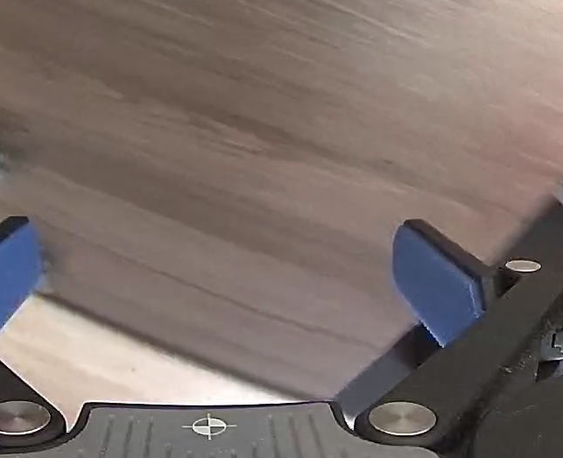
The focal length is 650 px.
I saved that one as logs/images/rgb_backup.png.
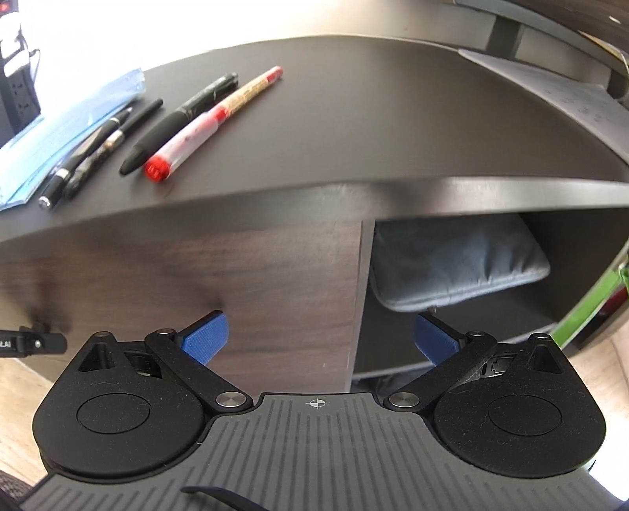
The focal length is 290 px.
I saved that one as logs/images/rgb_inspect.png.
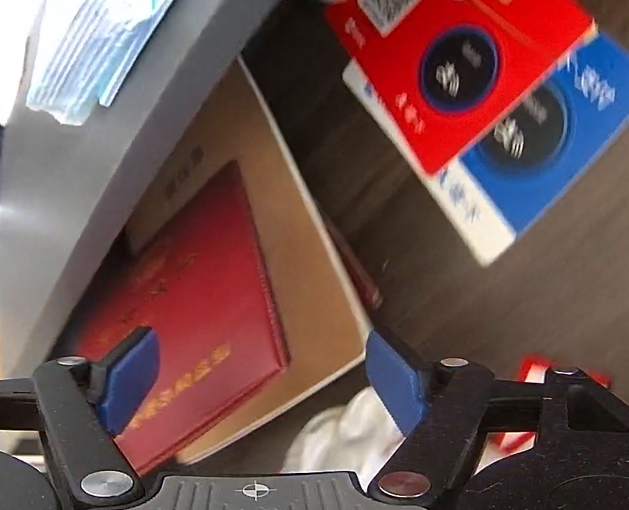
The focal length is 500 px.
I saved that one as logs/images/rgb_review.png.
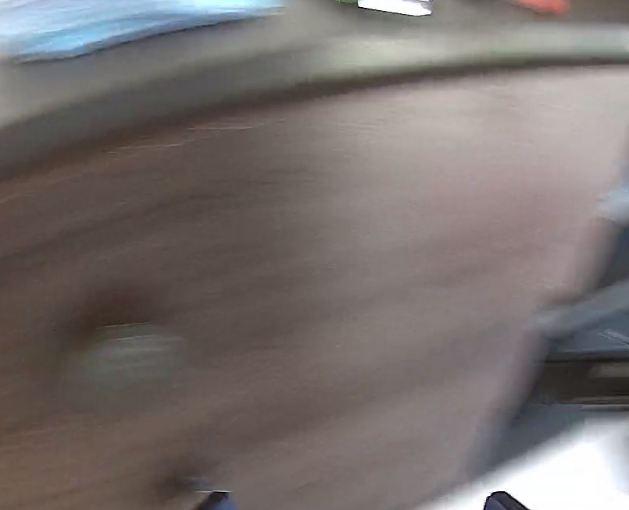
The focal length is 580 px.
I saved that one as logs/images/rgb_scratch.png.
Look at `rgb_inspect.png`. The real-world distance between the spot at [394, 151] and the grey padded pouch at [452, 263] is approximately 10.8 in.
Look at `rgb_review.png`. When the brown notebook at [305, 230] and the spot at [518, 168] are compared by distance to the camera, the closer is the spot at [518, 168].
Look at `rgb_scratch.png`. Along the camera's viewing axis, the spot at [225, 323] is 10.9 in out.
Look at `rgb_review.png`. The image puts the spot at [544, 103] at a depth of 8.4 in.
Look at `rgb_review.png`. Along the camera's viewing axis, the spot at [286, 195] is 11.6 in out.
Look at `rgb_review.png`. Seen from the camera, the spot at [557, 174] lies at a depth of 8.2 in.
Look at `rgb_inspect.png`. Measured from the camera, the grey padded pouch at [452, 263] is 13.5 in away.
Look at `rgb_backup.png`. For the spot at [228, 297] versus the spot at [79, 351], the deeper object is the spot at [79, 351].
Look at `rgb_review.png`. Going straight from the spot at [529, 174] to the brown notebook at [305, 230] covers 4.9 in.
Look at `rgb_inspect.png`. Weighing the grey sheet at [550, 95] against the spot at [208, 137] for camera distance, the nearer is the spot at [208, 137].
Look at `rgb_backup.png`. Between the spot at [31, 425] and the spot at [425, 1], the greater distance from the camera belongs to the spot at [425, 1].
